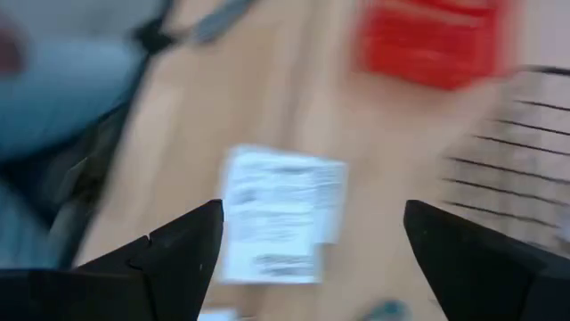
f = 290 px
**what depth is point (244, 144) at
[A] 306 millimetres
[B] 458 millimetres**
[A] 306 millimetres

**How far do you reckon point (226, 287) is from point (541, 69)?
[A] 796 millimetres
[B] 434 millimetres**
[B] 434 millimetres

**is point (89, 185) nearer to camera compared to point (541, 69)
[A] Yes
[B] No**
[A] Yes

**So is point (500, 106) further from the camera than 200 millimetres, would you say?
[A] Yes
[B] No**
[A] Yes

